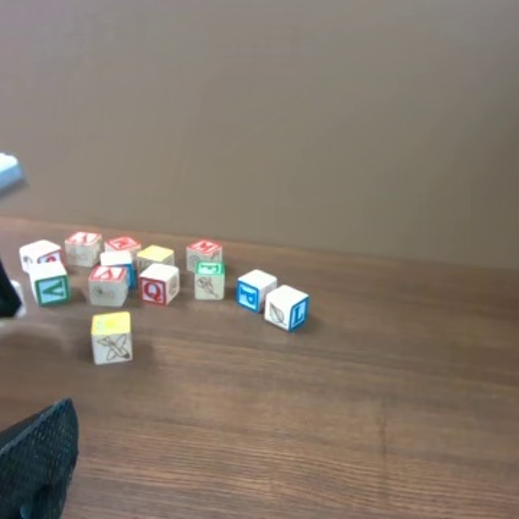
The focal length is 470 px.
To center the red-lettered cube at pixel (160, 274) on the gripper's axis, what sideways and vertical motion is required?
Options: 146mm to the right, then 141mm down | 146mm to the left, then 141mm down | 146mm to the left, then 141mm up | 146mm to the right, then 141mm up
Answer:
146mm to the left, then 141mm down
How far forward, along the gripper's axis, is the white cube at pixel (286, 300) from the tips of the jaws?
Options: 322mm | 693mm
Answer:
322mm
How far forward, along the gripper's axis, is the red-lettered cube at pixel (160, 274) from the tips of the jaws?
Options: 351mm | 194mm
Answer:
351mm
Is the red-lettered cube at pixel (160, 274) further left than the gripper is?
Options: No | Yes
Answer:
Yes
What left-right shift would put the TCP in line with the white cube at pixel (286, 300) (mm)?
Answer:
18mm to the left
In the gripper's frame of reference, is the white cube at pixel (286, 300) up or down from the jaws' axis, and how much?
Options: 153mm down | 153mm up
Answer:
153mm down
